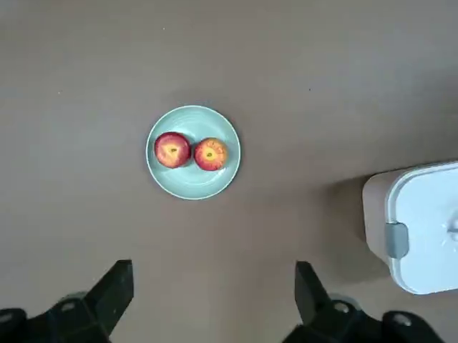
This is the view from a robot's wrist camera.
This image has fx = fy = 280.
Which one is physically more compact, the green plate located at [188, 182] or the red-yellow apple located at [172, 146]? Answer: the red-yellow apple
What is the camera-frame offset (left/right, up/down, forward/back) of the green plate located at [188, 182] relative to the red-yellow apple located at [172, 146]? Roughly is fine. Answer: right 2 cm, down 7 cm, forward 7 cm
